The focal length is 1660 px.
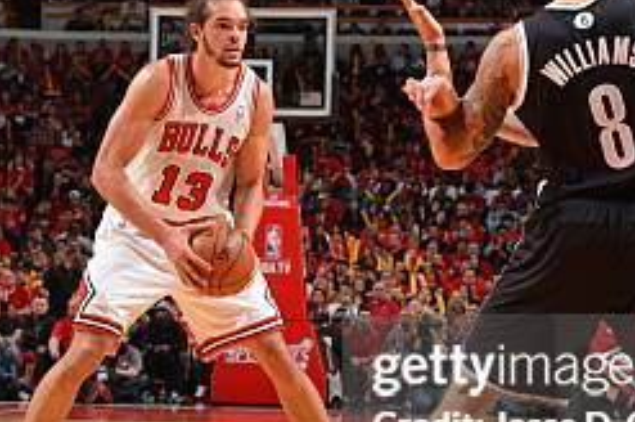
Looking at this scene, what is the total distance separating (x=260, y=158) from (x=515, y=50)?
227 cm

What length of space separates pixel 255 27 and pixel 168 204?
12.5 metres

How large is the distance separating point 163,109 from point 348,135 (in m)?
24.0

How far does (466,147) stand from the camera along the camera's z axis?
5135 mm

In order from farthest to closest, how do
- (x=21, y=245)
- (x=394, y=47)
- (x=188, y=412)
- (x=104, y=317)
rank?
(x=394, y=47) > (x=21, y=245) > (x=188, y=412) > (x=104, y=317)

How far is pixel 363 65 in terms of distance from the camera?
33252 millimetres

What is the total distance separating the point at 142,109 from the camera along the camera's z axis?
6.72m

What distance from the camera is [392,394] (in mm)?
16586

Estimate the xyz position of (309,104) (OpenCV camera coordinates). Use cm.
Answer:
(-10, -130, 2024)

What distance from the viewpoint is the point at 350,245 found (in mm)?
23496

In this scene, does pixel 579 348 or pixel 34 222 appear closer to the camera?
pixel 579 348

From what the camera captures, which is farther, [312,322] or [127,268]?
[312,322]

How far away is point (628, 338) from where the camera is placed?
195 inches

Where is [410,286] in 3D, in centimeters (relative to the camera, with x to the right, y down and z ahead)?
(122, 100, 2204)

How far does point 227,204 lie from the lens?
26.0 ft

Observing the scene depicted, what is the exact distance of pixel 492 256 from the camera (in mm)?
24330

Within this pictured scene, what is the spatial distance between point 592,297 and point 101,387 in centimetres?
1429

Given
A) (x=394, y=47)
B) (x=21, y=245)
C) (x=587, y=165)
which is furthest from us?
(x=394, y=47)

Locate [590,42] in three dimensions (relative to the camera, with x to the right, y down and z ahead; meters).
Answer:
(0.80, -0.49, 4.93)

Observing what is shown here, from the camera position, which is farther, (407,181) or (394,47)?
(394,47)

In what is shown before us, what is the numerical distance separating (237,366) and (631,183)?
44.2ft

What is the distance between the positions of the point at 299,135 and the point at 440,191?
392 centimetres

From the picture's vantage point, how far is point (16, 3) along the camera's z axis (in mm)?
36111
